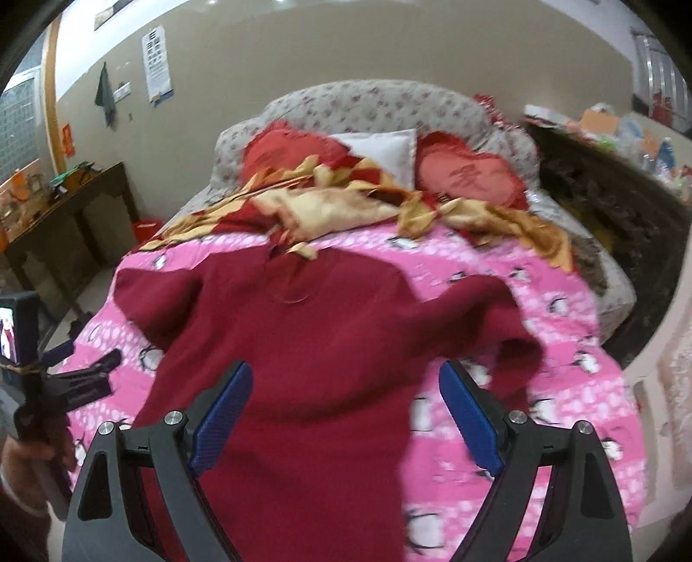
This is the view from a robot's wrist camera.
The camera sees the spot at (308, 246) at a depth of 39.7 centimeters.
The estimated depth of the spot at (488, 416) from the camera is 7.0 centimeters.
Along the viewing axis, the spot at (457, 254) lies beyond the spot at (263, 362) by 9.2 centimeters.
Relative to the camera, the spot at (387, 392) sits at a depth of 26.3 centimeters.
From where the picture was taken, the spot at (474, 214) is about 49.3 centimeters away.
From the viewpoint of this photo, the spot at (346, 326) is 31.9 centimeters away.
